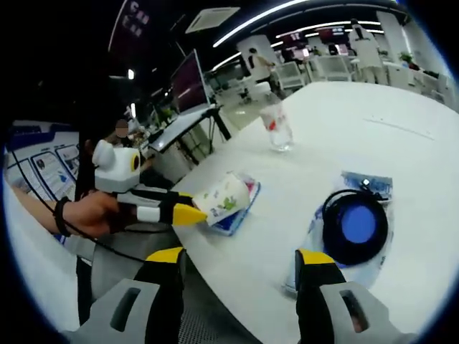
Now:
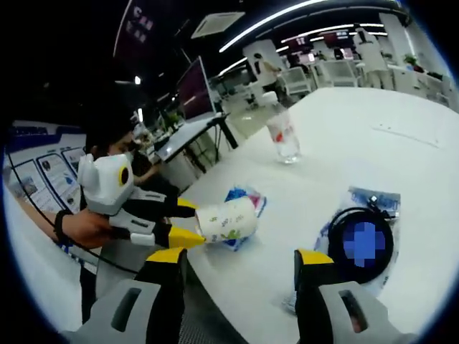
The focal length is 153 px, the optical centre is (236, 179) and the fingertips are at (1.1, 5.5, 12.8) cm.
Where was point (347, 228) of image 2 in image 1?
[341, 210]
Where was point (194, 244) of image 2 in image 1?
[195, 220]
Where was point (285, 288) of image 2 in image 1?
[284, 270]
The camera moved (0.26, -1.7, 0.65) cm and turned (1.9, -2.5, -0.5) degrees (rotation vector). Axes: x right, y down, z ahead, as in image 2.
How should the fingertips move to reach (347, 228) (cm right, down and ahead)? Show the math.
Same point in image 1: (341, 210)
Lens distortion: too large to triangulate
Depth by eye: about 16.2 cm
Right of the camera: about 15.4 cm
Down from the camera: about 6.7 cm
From the fingertips = (right, down, depth) - fingertips = (15.4, 6.7, 16.2) - (1.1, 5.5, 12.8) = (14.3, 1.2, 3.4) cm
Is that point where the fingertips would close? no
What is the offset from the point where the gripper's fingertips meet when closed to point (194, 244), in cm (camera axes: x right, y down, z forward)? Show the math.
Same point in image 1: (195, 220)
Lens distortion: too large to triangulate
Depth by eye: about 17.9 cm
Right of the camera: about -5.4 cm
Down from the camera: about 8.3 cm
From the fingertips = (right, down, depth) - fingertips = (-5.4, 8.3, 17.9) - (1.1, 5.5, 12.8) = (-6.5, 2.8, 5.1) cm
Is that point where the fingertips would close? no
